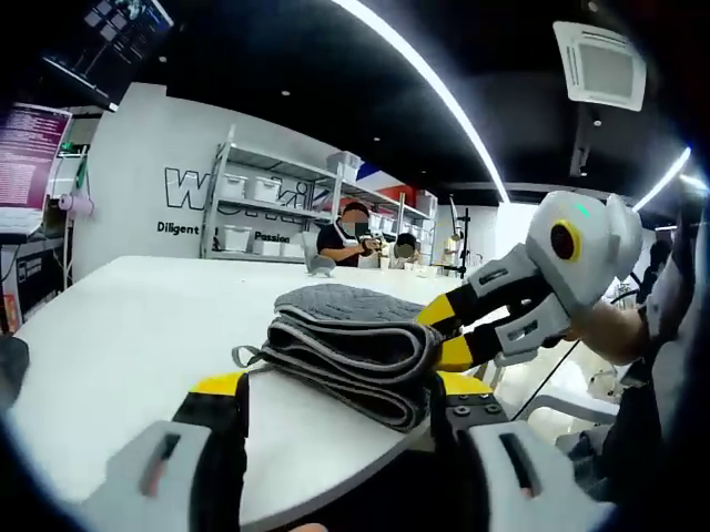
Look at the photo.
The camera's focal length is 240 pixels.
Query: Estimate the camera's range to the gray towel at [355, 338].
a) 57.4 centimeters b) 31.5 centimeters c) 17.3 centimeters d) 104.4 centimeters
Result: c)
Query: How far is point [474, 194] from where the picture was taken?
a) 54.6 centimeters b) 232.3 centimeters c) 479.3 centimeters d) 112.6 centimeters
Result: c)
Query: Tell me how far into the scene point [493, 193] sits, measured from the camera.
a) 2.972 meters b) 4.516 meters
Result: b)
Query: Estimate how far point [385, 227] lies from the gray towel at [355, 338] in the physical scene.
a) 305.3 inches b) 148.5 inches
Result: b)
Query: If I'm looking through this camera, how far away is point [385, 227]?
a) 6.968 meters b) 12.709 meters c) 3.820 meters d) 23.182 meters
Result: c)
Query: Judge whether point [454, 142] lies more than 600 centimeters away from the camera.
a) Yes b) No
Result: b)
